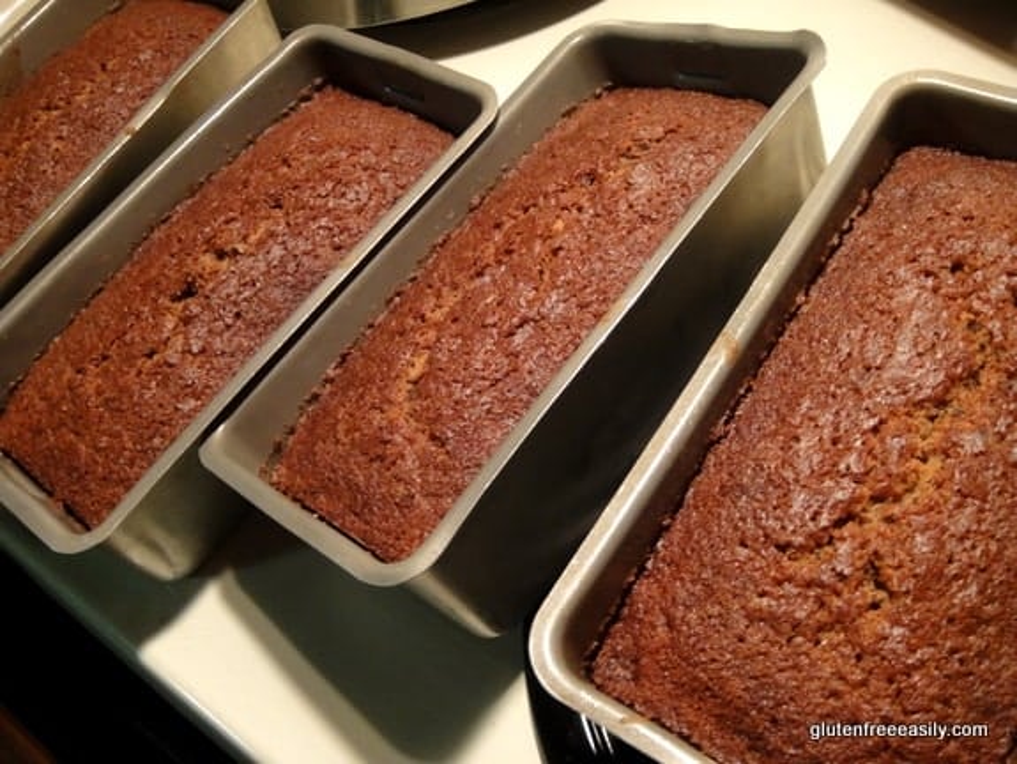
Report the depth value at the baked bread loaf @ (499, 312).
16.8 inches

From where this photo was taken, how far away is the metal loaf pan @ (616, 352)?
15.8 inches

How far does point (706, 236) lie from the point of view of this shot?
16.3 inches

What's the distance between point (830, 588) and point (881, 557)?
0.6 inches

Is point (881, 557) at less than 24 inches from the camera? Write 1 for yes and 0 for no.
1

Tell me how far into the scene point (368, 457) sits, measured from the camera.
16.3 inches

